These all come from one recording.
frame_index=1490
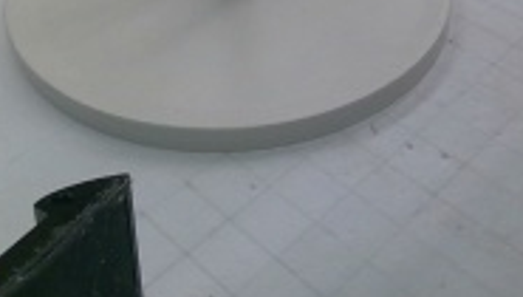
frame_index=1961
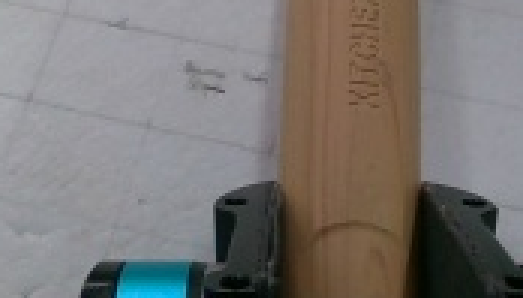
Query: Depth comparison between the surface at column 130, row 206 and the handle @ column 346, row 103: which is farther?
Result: the surface at column 130, row 206
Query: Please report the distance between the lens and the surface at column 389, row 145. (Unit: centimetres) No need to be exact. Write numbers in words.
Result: nine centimetres
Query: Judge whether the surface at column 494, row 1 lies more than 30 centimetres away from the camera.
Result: no
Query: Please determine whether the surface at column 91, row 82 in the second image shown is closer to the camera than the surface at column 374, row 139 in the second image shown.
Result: no
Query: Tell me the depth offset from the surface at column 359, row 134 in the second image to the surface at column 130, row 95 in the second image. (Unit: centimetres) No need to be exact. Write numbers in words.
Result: four centimetres
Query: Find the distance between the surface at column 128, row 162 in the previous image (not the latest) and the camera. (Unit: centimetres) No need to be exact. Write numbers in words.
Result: twenty-four centimetres
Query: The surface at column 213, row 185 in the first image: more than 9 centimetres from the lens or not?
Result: yes
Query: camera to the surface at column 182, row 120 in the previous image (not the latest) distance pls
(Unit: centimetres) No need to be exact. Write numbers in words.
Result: twenty-four centimetres
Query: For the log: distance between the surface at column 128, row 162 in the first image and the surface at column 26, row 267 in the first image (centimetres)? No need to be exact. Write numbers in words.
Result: seventeen centimetres
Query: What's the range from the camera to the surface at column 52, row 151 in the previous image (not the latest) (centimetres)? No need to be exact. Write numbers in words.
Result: twenty-five centimetres
